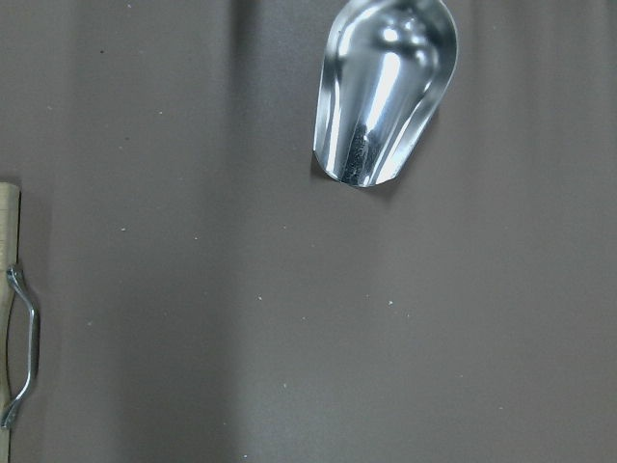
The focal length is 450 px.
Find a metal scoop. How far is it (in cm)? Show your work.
Pixel: (382, 92)
Edge pixels: (320, 83), (441, 99)
Span in the image = √((441 - 320)² + (99 - 83)²) = 122 px
Actual span ≈ 9.3 cm
Distance from the camera = focal length · actual span / span in the image = 450 · 9.3 / 122 = 34.3 cm
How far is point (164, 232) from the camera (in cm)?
34.9
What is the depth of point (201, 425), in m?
0.340
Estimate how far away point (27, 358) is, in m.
0.334
